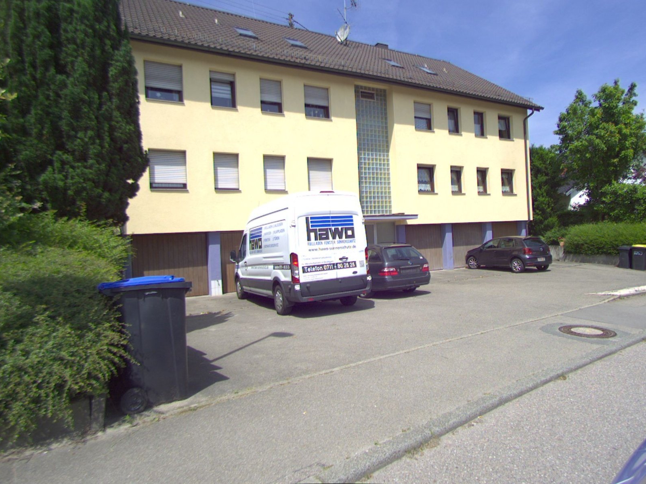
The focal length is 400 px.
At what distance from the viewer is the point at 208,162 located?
45.0ft

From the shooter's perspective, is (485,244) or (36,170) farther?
(485,244)

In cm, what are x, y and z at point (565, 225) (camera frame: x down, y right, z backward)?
(-87, 1305, -2102)

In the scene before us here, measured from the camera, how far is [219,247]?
46.8ft

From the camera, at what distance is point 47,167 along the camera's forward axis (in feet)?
19.4

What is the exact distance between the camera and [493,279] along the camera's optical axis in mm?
13872

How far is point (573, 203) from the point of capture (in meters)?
25.1

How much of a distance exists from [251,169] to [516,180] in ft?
50.6

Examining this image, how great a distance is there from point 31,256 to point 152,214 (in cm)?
893

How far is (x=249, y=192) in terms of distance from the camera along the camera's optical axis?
14279 mm

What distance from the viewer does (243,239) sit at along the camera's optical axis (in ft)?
40.3

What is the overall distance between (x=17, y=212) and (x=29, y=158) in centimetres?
115

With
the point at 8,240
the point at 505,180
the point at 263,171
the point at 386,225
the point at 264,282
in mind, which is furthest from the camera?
the point at 505,180

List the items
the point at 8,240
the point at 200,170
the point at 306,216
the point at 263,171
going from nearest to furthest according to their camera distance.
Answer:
the point at 8,240
the point at 306,216
the point at 200,170
the point at 263,171

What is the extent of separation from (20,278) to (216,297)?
10099 mm

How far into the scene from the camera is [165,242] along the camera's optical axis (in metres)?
13.6

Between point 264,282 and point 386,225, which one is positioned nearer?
point 264,282

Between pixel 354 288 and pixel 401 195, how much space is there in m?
9.07

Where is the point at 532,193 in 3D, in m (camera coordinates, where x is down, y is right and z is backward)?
(-2.50, 11.30, -21.12)

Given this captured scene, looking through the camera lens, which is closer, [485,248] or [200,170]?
[200,170]

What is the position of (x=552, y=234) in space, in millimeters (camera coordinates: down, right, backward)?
(-368, 12451, -21185)

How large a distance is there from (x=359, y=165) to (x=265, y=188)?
14.3 ft

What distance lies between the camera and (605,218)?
786 inches
